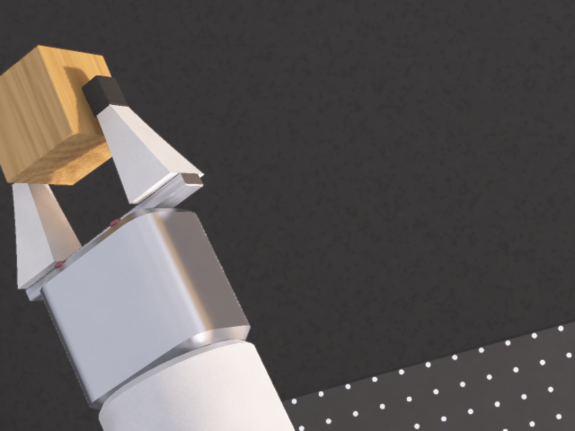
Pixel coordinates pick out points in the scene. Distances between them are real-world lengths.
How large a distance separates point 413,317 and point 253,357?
1.030 m

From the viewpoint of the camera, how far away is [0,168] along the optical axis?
5.106 ft

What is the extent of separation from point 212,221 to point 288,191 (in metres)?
0.098

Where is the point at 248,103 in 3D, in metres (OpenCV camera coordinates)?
(-0.047, -0.135, 1.571)

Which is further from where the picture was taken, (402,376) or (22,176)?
(402,376)

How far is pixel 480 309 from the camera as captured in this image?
5.018ft

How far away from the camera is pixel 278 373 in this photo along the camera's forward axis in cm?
151.6

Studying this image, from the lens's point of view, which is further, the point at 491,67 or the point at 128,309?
the point at 491,67

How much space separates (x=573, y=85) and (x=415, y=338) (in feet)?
1.196

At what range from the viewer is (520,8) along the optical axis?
159.3cm

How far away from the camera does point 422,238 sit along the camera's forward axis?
1.544m

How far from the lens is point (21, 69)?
540mm

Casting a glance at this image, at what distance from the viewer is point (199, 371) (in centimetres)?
49.1

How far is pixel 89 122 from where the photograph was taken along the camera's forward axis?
0.537 m

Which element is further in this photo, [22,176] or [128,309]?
[22,176]

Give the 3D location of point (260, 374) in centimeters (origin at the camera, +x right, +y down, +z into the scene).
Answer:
(-1.0, 6.3, 50.9)

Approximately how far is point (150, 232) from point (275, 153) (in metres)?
1.057
